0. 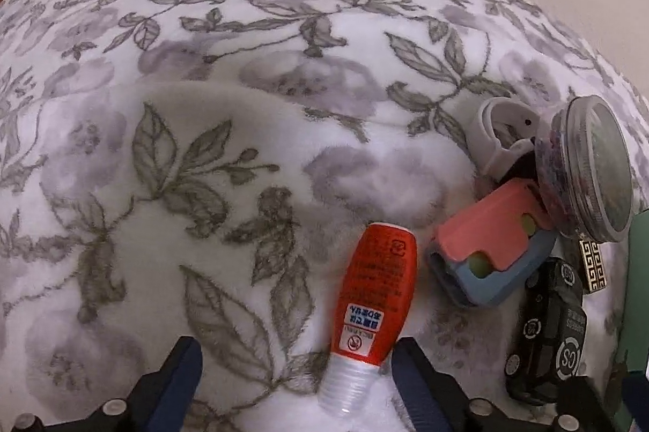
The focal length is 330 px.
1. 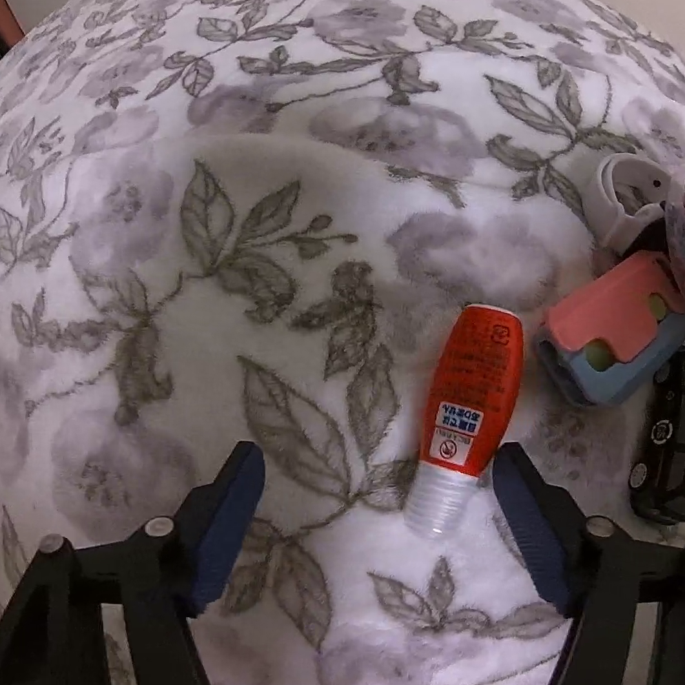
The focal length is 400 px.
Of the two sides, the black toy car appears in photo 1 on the right.
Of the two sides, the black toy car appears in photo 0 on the right.
